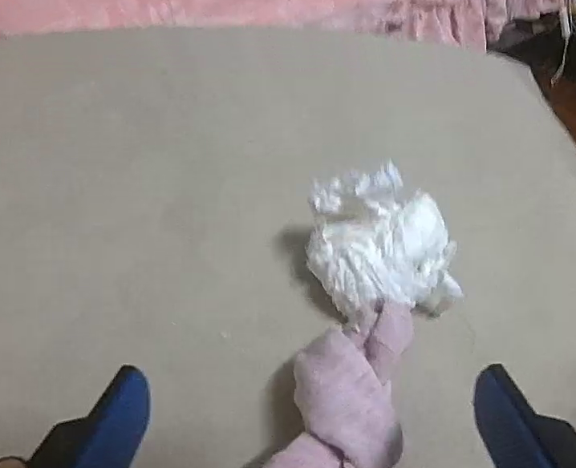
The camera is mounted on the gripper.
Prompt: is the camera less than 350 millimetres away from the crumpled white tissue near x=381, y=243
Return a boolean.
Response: True

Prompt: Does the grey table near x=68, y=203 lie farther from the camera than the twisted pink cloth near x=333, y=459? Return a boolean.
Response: True

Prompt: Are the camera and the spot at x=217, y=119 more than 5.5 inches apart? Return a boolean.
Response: True

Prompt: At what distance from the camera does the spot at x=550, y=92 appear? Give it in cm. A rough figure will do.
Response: 147

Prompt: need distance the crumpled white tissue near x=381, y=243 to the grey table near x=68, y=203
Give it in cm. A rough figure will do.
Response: 16

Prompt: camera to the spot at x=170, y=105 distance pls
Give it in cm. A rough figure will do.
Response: 30

